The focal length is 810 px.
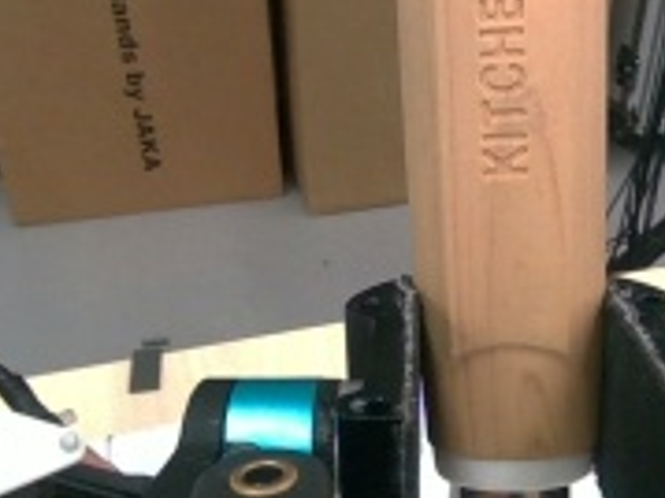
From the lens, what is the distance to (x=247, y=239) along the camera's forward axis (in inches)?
74.87

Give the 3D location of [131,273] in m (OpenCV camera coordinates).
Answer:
(-0.429, 0.057, 1.815)

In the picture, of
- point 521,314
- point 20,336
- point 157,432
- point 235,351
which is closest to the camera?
point 521,314

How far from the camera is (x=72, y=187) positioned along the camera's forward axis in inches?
75.78

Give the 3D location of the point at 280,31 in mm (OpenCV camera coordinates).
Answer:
(-109, -480, 1870)

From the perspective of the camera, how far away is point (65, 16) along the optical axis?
1717 mm

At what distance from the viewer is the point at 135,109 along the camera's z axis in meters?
1.854

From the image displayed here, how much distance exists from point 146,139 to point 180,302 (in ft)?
1.354

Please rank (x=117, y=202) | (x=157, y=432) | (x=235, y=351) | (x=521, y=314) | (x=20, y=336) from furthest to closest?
1. (x=117, y=202)
2. (x=20, y=336)
3. (x=235, y=351)
4. (x=157, y=432)
5. (x=521, y=314)

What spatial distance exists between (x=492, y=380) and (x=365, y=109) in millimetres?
1788

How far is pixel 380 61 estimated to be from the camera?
1792mm

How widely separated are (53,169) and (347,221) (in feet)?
2.178

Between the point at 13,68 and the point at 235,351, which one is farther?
the point at 13,68

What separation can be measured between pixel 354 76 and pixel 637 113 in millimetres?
819

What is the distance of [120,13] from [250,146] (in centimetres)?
40.4

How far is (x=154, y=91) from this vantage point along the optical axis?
184.0 centimetres

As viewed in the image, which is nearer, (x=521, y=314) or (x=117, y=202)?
(x=521, y=314)

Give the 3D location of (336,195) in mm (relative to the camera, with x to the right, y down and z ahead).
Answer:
(15, -125, 1962)

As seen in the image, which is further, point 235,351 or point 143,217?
point 143,217

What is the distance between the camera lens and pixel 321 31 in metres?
1.734

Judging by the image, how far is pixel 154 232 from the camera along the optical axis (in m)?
1.942

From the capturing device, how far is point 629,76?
211.5 centimetres

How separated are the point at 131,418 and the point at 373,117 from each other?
1400mm
